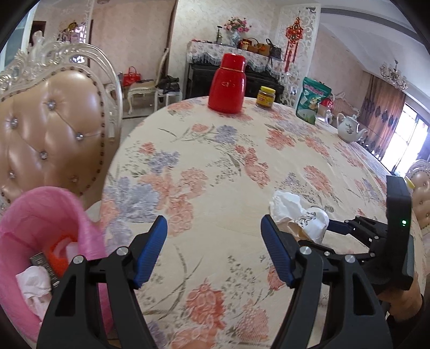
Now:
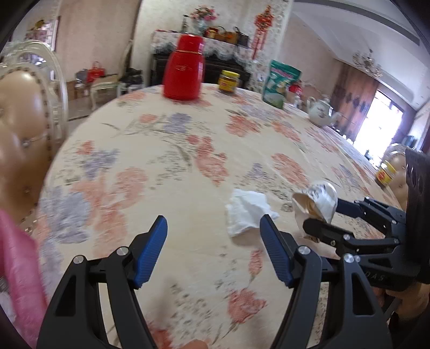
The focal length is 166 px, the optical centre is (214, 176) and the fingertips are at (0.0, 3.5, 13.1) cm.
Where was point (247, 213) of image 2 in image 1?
[285, 208]
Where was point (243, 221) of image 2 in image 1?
[282, 213]
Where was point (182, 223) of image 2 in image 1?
[236, 212]
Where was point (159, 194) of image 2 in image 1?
[218, 190]
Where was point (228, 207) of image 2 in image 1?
[271, 203]
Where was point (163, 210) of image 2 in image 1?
[222, 202]
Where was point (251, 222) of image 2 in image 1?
[288, 214]
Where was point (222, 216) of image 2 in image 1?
[266, 209]
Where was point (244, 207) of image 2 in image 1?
[283, 203]
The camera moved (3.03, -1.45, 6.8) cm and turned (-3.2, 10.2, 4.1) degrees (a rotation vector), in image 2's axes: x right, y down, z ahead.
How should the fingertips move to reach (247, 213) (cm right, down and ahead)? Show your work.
In image 1: (285, 208)
Lens distortion: too large to triangulate
Estimated depth ≈ 18.5 cm
Right of the camera ≈ 3.9 cm
Down from the camera ≈ 4.2 cm
From the fingertips = (right, down, depth) − fingertips = (3.9, 4.2, 18.5) − (0.0, 3.5, 13.1) = (3.9, 0.7, 5.4) cm
Between the fingers? no
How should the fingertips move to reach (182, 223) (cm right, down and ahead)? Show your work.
In image 1: (236, 212)
Lens distortion: too large to triangulate
Estimated depth ≈ 18.7 cm
Right of the camera ≈ -3.8 cm
Down from the camera ≈ 5.4 cm
From the fingertips = (right, down, depth) − fingertips = (-3.8, 5.4, 18.7) − (0.0, 3.5, 13.1) = (-3.8, 1.9, 5.6) cm
Between the fingers? no
